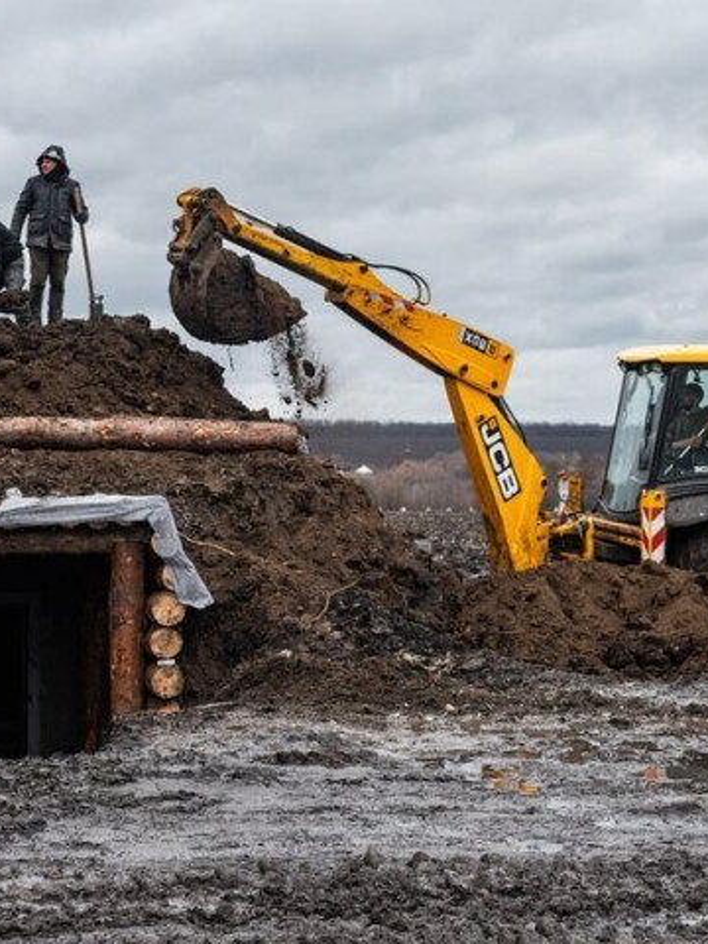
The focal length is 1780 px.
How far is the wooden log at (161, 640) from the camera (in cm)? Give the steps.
Endpoints: (144, 643), (183, 643)
Actual size ≈ 29.8 cm
Size in pixels = 183 - 144 = 39 px
Depth = focal length * actual size / size in pixels = 1780 * 29.8 / 39 = 1360.1 cm
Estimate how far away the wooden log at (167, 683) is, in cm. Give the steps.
Endpoints: (164, 660), (164, 701)
Actual size ≈ 31.5 cm
Size in pixels = 701 - 660 = 41 px
Depth = focal length * actual size / size in pixels = 1780 * 31.5 / 41 = 1367.6 cm
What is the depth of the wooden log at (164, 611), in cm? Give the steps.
Endpoints: (145, 609), (186, 609)
Actual size ≈ 31.1 cm
Size in pixels = 186 - 145 = 41 px
Depth = focal length * actual size / size in pixels = 1780 * 31.1 / 41 = 1350.2 cm
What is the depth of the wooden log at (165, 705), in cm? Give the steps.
Endpoints: (145, 704), (181, 708)
Actual size ≈ 27.7 cm
Size in pixels = sqrt((181 - 145)^2 + (708 - 704)^2) = 36 px
Depth = focal length * actual size / size in pixels = 1780 * 27.7 / 36 = 1369.6 cm
